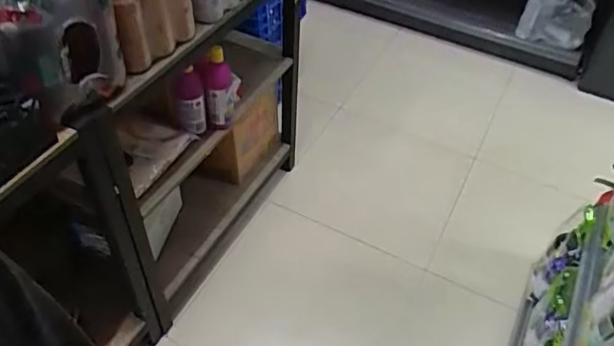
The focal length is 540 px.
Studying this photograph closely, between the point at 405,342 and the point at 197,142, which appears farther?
the point at 405,342

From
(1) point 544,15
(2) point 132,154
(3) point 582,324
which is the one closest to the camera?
(3) point 582,324

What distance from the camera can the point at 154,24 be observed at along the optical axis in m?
1.007

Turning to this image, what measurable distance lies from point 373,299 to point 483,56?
4.685ft

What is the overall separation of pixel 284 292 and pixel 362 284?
271 millimetres

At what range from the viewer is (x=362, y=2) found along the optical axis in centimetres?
255.3

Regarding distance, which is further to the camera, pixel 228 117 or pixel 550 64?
pixel 550 64

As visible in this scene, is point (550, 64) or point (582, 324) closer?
point (582, 324)

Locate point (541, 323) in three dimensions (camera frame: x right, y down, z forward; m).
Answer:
(0.604, 0.388, 1.395)

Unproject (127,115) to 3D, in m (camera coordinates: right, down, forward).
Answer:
(-0.430, -0.137, 1.296)

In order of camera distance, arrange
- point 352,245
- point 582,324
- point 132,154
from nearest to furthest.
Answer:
point 582,324 < point 132,154 < point 352,245

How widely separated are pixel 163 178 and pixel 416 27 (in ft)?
5.281

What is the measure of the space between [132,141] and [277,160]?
627 millimetres

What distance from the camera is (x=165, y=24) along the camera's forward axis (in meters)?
1.034

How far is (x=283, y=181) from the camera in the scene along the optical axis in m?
1.832

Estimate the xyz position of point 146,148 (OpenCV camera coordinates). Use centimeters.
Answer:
(-37.3, -5.8, 125.8)

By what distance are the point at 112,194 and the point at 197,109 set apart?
1.070 ft

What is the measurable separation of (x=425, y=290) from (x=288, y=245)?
19.06 inches

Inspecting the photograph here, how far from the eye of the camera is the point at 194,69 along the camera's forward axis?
4.027 ft

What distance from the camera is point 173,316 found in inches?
62.18

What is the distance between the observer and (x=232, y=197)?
168.9cm

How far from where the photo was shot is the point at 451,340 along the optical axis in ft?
6.185

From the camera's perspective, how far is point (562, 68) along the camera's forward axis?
262.7 centimetres
